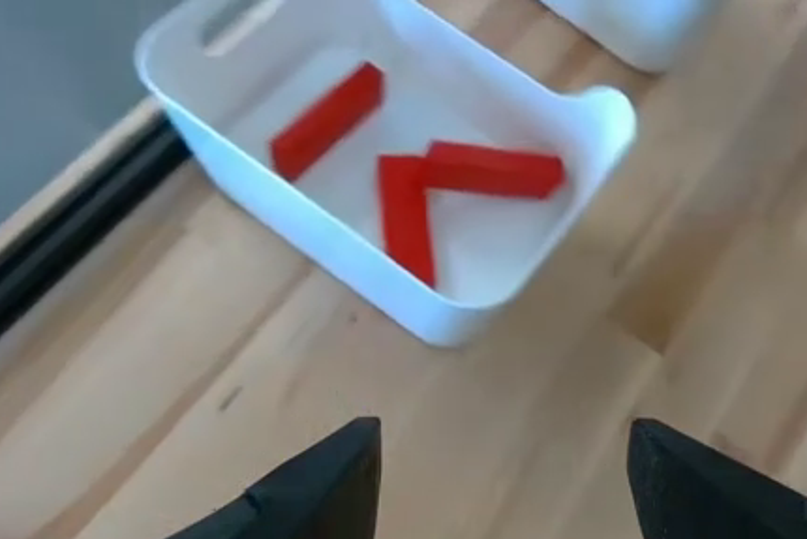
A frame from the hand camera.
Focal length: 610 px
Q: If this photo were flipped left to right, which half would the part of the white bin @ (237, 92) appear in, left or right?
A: right
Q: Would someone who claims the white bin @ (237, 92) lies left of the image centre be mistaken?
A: no
